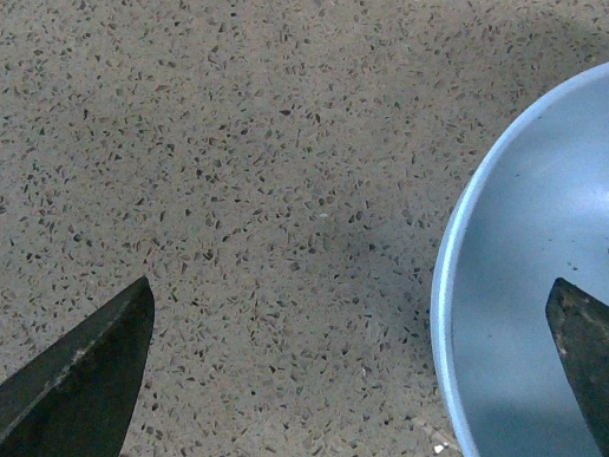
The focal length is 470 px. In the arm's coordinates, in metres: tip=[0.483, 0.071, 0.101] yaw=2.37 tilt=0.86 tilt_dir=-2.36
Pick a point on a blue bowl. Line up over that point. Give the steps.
Blue bowl: at (570, 200)
Where the gripper would land: (320, 317)
Error right in the picture ≈ 0.087 m
Error up in the picture ≈ 0.040 m
Picture right, in the arm's axes = (cos(yaw), sin(yaw)) = (cos(2.37), sin(2.37)) = (-0.717, 0.697)
Picture up, in the arm's axes = (-sin(yaw), cos(yaw)) = (-0.697, -0.717)
Move = error right * picture right + error up * picture up = 0.087 * (-0.717, 0.697) + 0.040 * (-0.697, -0.717) = (-0.090, 0.032) m
Target = tip + move = (0.483, 0.071) + (-0.090, 0.032) = (0.393, 0.103) m
Length of the move = sqrt((-0.090)^2 + 0.032^2) = 0.096 m
Lined up before moving (within 0.02 m)? 0.096 >= 0.02, so no
